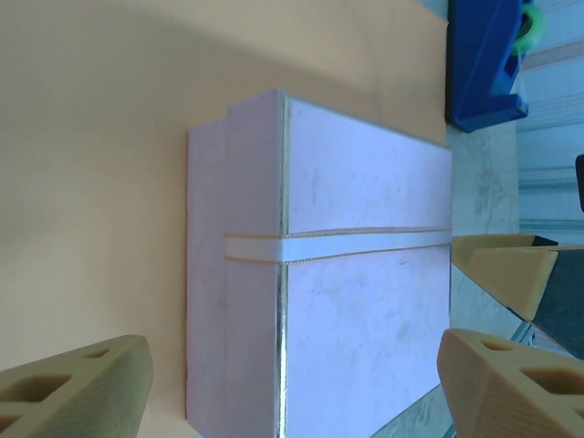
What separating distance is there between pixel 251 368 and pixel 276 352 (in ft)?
0.054

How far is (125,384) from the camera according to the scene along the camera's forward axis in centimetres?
8.2

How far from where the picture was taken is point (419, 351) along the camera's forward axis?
7.74 inches

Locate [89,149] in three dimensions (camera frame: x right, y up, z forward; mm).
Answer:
(-80, 27, 143)

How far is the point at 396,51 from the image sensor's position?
31.3 centimetres

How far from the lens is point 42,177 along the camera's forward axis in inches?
5.20

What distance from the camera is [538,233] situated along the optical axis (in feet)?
2.174

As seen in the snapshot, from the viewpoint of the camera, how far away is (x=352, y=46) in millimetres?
267

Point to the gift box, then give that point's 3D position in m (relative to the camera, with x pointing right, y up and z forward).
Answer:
[365, 302], at (0.035, -0.039, 0.160)

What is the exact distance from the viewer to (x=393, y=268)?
177mm

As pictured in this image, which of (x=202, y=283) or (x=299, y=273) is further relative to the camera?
(x=202, y=283)

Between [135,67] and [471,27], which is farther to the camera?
[471,27]

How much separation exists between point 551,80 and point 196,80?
689mm

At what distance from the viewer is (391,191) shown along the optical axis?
17.5cm

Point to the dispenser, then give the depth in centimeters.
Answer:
(483, 55), 36.2 centimeters

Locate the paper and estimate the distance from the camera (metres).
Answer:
(100, 136), 0.146 metres

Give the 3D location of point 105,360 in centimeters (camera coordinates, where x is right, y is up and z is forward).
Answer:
(-3.9, -3.1, 7.6)

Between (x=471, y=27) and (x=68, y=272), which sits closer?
(x=68, y=272)

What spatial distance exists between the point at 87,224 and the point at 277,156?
84 mm

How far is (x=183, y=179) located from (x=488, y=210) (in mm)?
462
